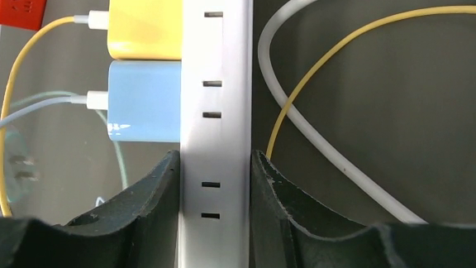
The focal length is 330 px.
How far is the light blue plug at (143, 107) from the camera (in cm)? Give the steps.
Actual size ≈ 4.0 cm
Endpoints: (143, 141), (144, 61)
Size in the image = √((144 − 143)² + (141 − 61)²) = 80 px
Distance = focal length × actual size ÷ size in the image = 330 × 4.0 ÷ 80 = 16.5 cm
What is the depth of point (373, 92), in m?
0.156
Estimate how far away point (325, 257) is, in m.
0.047
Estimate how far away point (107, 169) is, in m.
0.336
